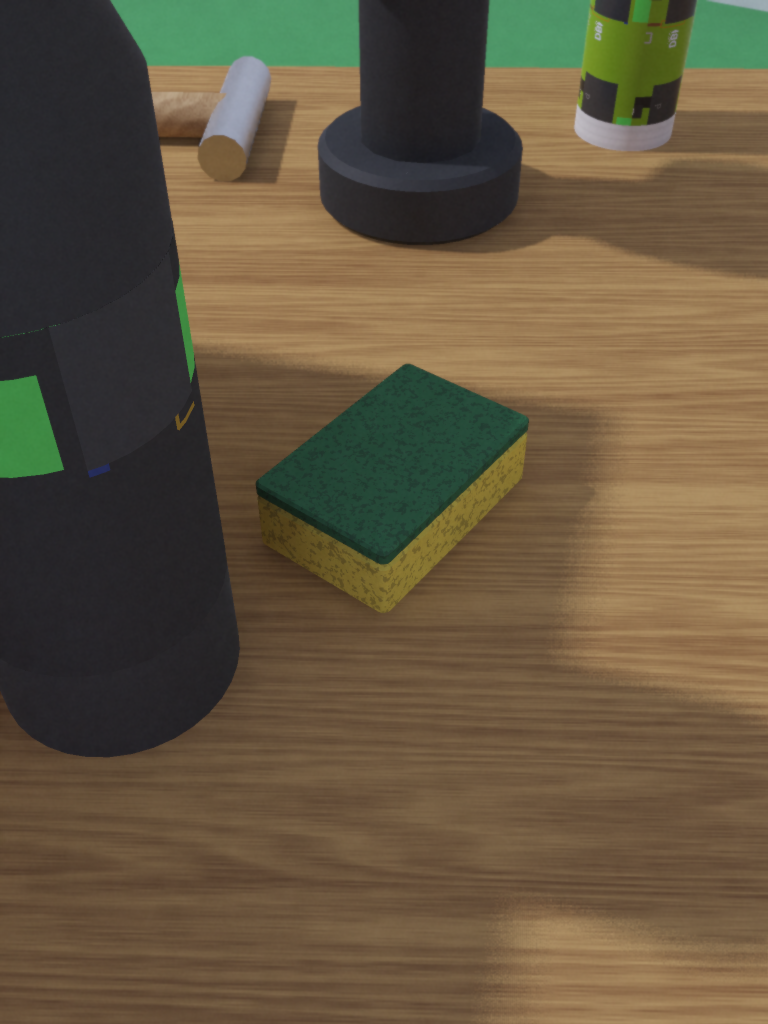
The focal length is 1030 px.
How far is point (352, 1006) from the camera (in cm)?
25.7
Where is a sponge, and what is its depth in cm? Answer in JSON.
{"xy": [392, 484], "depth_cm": 34.8}
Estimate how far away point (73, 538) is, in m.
0.24
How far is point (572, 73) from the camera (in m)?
0.68
